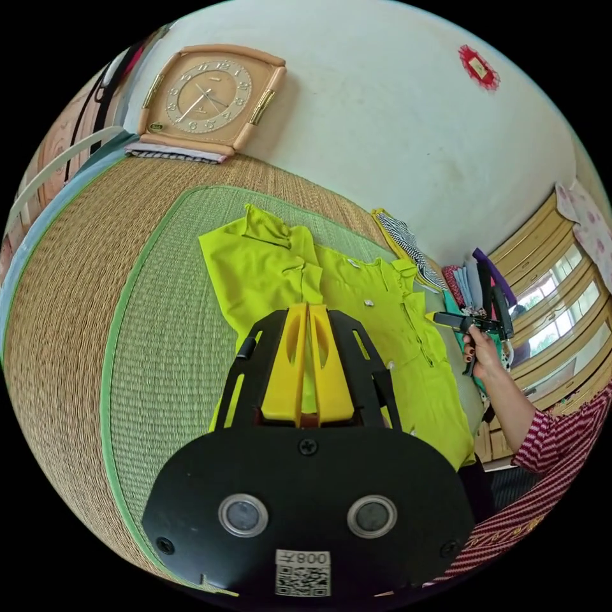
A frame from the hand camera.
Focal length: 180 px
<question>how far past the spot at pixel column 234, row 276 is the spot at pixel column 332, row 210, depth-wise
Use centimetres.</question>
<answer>Roughly 32.3 cm.</answer>
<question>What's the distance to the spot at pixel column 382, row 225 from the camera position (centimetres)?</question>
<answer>I'd say 72.3 cm.</answer>
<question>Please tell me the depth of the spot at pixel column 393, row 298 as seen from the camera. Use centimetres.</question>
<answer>45.2 cm, roughly.</answer>
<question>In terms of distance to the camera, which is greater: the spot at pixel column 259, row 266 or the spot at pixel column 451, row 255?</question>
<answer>The more distant is the spot at pixel column 451, row 255.</answer>
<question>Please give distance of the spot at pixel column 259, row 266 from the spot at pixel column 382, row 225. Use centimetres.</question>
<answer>The distance is about 70.4 cm.</answer>
